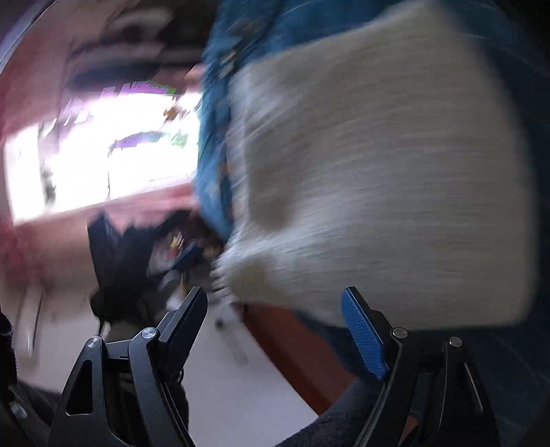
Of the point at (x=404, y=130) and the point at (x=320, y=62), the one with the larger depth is the point at (x=320, y=62).
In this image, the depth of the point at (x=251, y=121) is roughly 19.5 cm.
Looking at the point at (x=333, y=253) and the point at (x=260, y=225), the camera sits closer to the point at (x=333, y=253).
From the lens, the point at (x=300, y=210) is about 17.0 cm away.
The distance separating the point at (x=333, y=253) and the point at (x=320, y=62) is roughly 14.1 cm.
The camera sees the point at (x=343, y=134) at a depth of 12.2 cm.
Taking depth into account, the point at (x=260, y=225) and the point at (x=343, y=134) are 12.2 cm apart.
